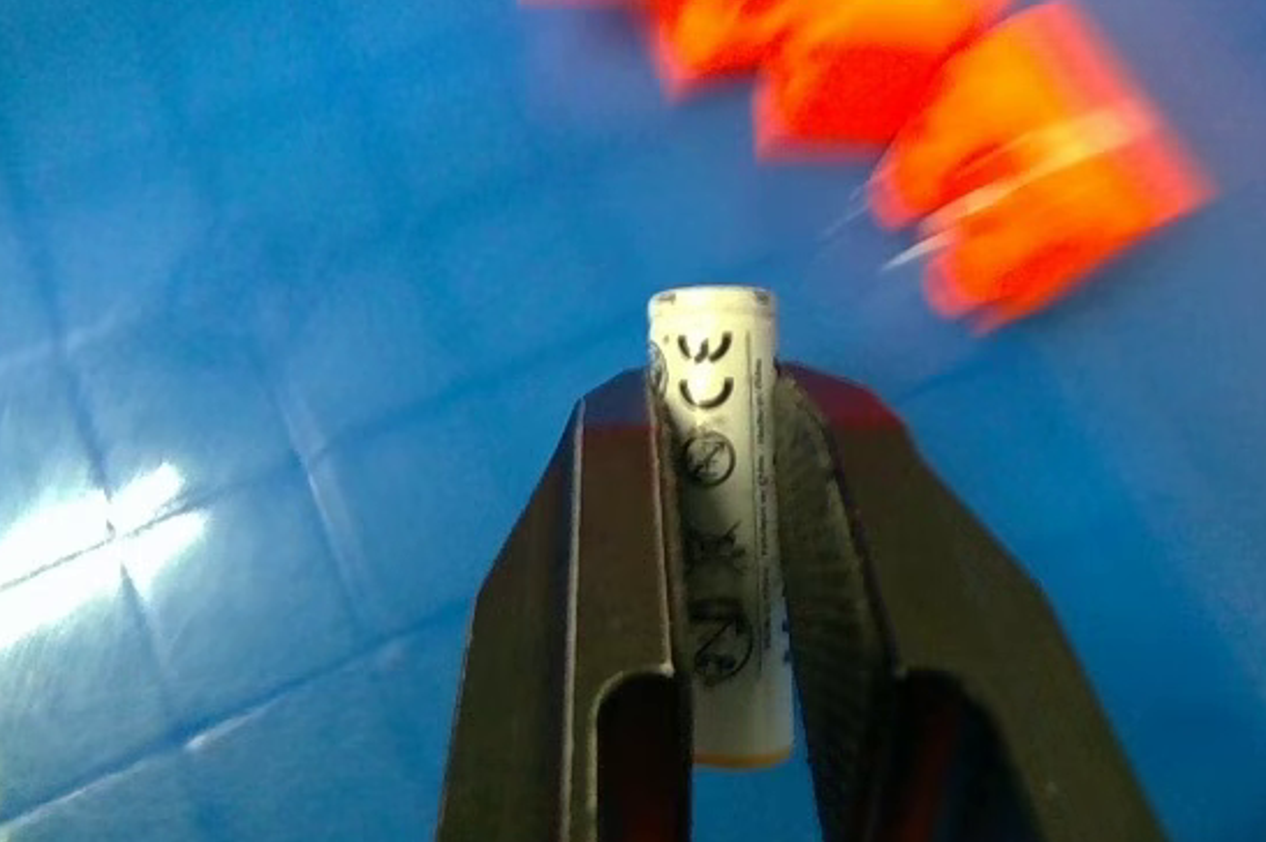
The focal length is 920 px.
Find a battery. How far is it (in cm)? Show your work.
Location: (718, 503)
Endpoints: (710, 288), (732, 767)
Size in the image = √((732 - 710)² + (767 - 288)²) = 480 px
True size ≈ 4.8 cm
Depth = focal length · true size / size in the image = 920 · 4.8 / 480 = 9.2 cm
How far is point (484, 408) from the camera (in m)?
0.133
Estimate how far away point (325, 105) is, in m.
0.150
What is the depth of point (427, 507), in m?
0.128
